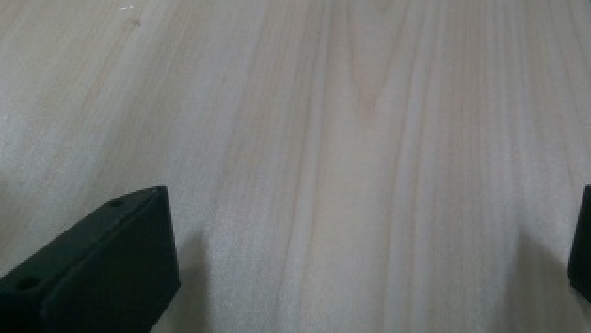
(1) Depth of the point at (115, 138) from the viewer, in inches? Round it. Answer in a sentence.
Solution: Along the camera's viewing axis, the point at (115, 138) is 5 in out.
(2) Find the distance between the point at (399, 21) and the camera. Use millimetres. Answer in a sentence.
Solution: The estimated depth of the point at (399, 21) from the camera is 134 mm.
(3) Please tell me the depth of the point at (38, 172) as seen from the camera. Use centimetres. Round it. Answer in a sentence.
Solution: Measured from the camera, the point at (38, 172) is 11 cm away.
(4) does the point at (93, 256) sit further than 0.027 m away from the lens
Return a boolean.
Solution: true
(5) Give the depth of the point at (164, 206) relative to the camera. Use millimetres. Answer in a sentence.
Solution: Seen from the camera, the point at (164, 206) lies at a depth of 82 mm.
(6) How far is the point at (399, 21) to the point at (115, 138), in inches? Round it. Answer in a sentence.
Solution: Measured point to point, the point at (399, 21) and the point at (115, 138) are 4 in apart.
